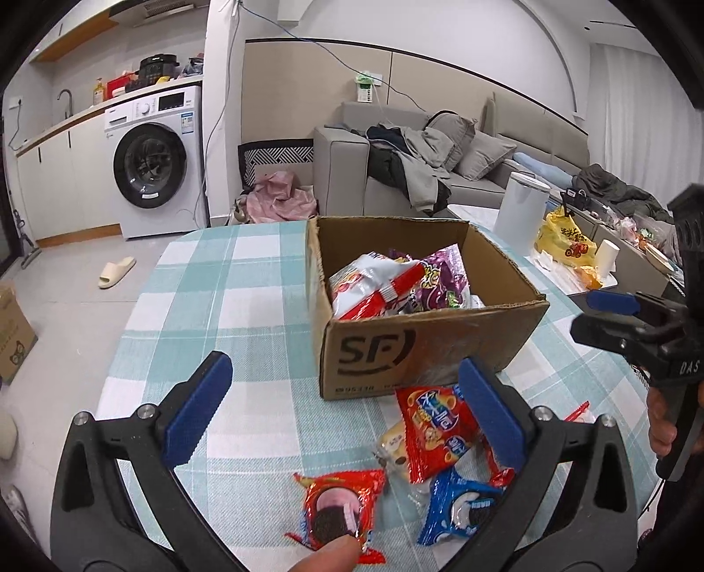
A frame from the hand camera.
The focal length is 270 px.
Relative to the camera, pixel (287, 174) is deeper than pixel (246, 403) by 62 inches.
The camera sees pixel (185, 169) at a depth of 46 inches.
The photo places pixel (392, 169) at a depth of 48 inches.
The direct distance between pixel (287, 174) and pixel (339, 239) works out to 66 inches.
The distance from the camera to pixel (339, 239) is 12 inches.
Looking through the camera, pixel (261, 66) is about 55 inches away.
